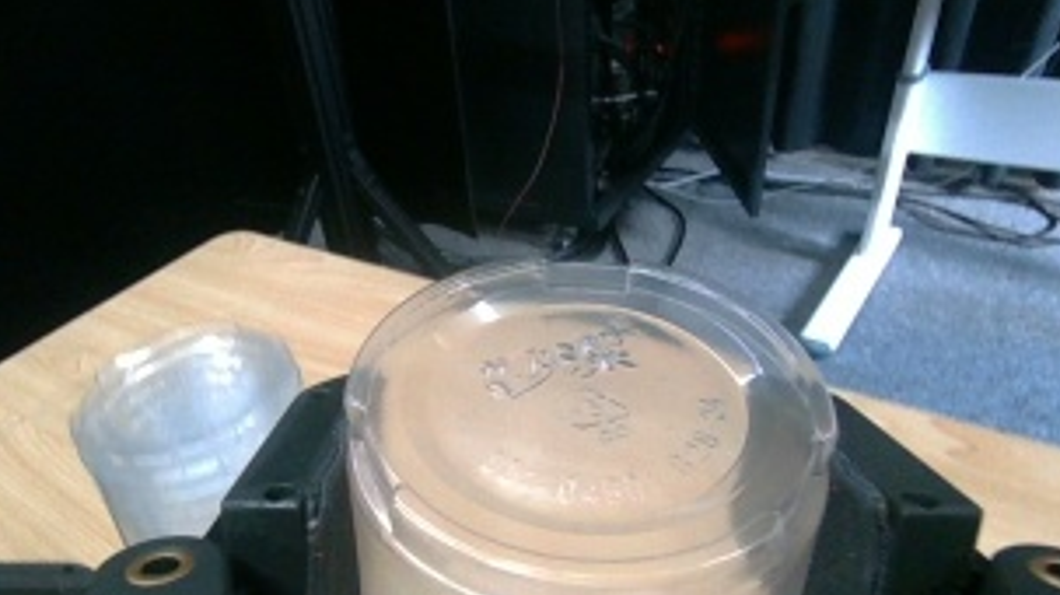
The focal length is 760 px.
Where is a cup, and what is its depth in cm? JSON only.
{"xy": [592, 425], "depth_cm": 8.3}
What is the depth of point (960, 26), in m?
1.55
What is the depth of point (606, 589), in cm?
7.0
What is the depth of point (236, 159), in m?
1.47
